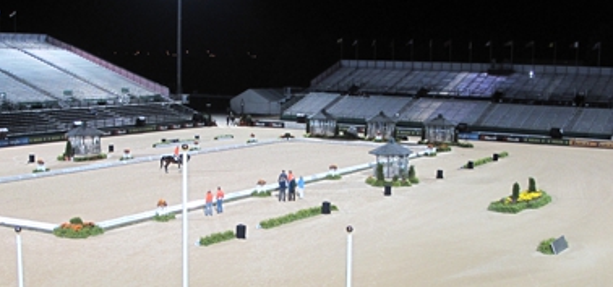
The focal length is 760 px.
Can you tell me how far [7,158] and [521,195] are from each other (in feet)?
105

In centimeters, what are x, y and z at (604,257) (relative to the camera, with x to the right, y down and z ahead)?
(920, 352, 2432)

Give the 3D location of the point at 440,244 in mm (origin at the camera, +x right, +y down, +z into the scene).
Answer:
(4393, 3316, 25520)

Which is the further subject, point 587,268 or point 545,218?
point 545,218

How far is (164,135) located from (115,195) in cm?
3076

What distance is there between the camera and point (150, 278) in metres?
20.8

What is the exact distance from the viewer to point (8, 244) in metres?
24.3

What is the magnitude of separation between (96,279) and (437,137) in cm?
4245

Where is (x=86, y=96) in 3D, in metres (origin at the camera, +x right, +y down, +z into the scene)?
(-20.59, -4.41, 70.49)

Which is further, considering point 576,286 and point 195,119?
point 195,119

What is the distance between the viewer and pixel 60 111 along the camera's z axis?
2559 inches

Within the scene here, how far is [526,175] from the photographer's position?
43.2 meters

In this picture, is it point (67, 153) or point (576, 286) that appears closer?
point (576, 286)

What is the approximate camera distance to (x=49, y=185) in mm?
36911

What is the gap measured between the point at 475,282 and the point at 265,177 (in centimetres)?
2062

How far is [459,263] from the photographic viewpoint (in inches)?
904

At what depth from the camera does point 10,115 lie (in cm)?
6030

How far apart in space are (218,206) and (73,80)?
48284mm

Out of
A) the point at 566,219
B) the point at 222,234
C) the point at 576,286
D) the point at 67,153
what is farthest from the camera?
the point at 67,153

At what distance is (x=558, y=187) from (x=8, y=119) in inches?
1650

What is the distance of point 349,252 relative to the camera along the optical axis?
11.2 meters

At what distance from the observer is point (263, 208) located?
31650 mm

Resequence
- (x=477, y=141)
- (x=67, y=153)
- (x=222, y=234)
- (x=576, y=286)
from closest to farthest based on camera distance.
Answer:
(x=576, y=286) < (x=222, y=234) < (x=67, y=153) < (x=477, y=141)
